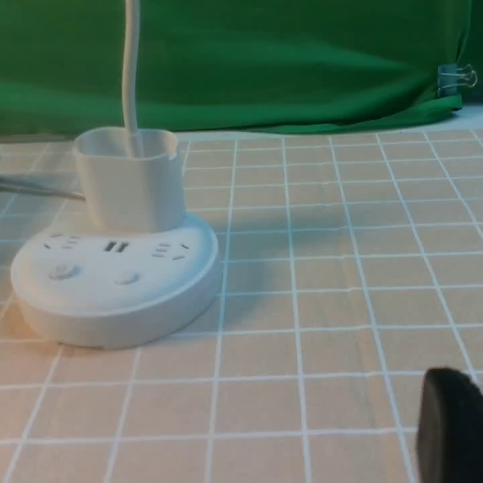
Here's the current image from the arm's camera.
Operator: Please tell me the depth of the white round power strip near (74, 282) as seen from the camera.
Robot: 37.1 centimetres
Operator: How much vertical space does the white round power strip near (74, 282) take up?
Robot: 3.3 centimetres
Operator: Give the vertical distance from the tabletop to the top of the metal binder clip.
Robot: 5.5 centimetres
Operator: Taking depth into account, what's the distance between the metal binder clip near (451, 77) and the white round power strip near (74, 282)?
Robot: 43.4 centimetres
